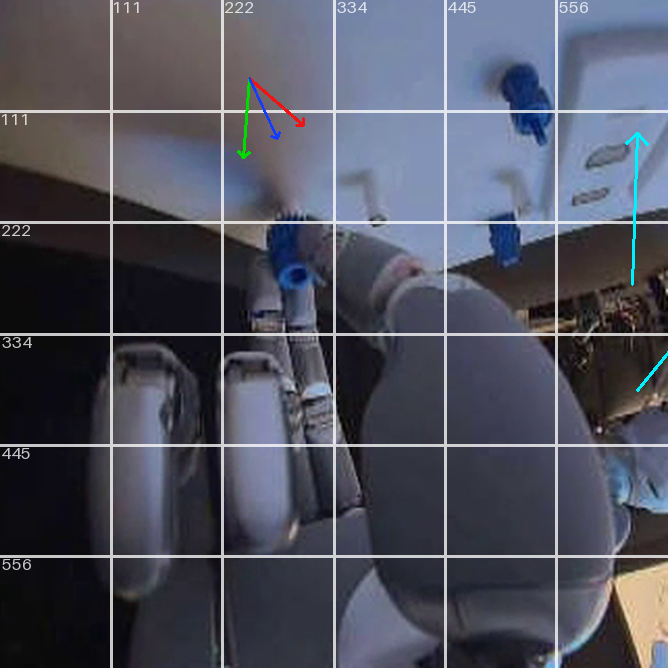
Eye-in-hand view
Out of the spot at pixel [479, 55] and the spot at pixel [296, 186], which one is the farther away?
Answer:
The spot at pixel [296, 186] is further away.
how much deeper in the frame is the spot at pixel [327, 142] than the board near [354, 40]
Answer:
by 0.035 m
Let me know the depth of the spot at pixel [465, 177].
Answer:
0.118 m or so.
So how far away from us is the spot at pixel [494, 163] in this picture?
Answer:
About 0.107 m.
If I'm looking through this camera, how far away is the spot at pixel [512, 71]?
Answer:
The spot at pixel [512, 71] sits about 0.064 m away.
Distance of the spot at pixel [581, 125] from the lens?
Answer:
Roughly 0.071 m from the viewpoint.
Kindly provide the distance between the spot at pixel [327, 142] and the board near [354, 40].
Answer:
0.036 m or so.
